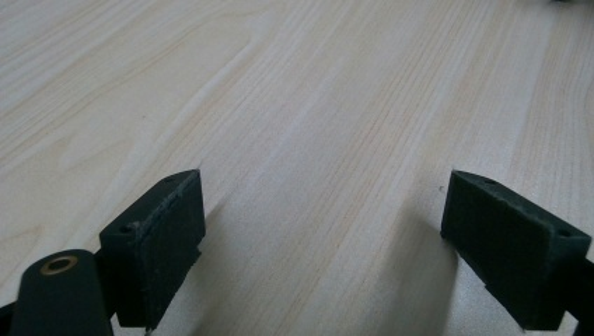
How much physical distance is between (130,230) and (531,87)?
0.16m

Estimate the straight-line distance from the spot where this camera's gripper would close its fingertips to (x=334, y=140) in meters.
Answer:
0.02

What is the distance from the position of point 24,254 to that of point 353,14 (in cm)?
16.9

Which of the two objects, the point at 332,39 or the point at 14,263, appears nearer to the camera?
the point at 14,263

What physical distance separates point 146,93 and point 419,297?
13.1 centimetres

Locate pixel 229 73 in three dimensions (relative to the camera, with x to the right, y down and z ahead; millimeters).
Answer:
(-31, -42, 136)

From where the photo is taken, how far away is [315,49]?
0.470 feet

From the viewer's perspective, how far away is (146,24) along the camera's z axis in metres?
0.15

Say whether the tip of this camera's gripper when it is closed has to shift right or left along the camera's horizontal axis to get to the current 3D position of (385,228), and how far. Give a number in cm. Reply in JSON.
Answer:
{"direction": "right", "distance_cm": 2.1}

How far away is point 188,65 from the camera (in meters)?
0.14

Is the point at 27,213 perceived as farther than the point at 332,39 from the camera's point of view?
No

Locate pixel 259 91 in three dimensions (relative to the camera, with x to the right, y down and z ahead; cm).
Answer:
(-1.6, -3.3, 13.1)

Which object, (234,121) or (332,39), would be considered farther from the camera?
(332,39)

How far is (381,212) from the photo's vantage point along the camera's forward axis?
0.11 meters

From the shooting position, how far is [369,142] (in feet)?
0.39

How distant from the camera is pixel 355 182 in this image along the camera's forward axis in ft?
0.37

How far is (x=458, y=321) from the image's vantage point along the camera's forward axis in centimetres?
9.1

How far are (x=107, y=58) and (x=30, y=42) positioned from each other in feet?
0.13

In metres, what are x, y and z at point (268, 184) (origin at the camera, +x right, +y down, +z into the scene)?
(-0.011, 0.006, 0.111)

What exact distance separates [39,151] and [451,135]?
16.2 cm

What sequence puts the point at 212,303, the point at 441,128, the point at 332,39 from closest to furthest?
1. the point at 212,303
2. the point at 441,128
3. the point at 332,39

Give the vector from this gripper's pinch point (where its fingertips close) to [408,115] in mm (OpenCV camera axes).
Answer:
(36, -29, 12)

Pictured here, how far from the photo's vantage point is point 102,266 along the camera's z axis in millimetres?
60

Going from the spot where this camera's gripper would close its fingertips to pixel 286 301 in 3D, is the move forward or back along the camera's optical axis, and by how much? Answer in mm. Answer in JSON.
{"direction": "back", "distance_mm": 20}

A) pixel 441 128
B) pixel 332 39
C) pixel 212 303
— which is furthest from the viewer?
pixel 332 39

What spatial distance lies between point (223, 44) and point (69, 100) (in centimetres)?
7.1

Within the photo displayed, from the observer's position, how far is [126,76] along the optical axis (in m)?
0.14
